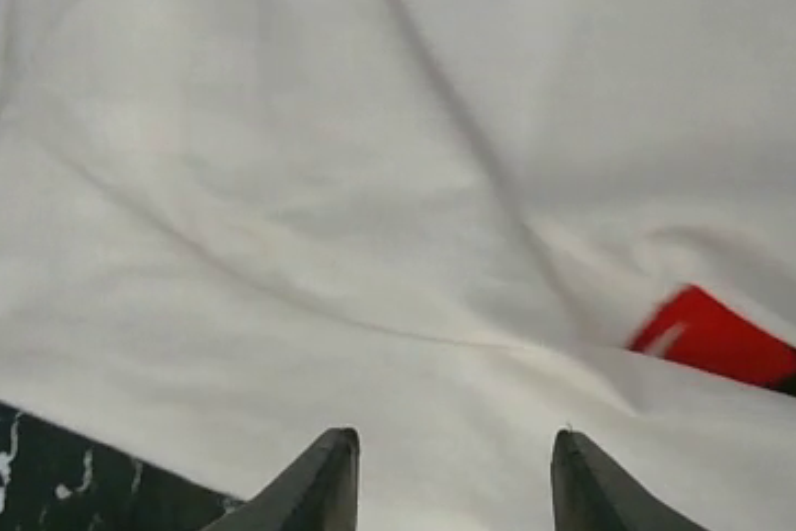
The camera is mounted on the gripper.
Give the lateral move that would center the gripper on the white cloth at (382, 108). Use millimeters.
Best guess: 24 millimeters left.

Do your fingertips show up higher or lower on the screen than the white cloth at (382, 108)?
In the camera image, the fingertips appear lower than the white cloth at (382, 108).

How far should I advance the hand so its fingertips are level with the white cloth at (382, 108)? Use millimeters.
Still 156 millimeters.

